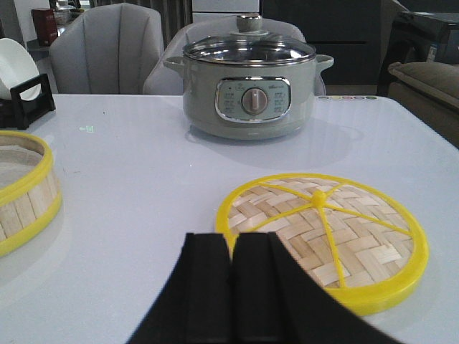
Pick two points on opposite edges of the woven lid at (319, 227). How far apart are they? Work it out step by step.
True size ≈ 21.5 cm
Endpoints: (240, 187), (419, 278)
Size in the image = √((419 - 240)² + (278 - 187)²) = 201 px
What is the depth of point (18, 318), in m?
0.300
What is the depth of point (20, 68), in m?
0.700
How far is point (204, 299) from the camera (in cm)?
8.3
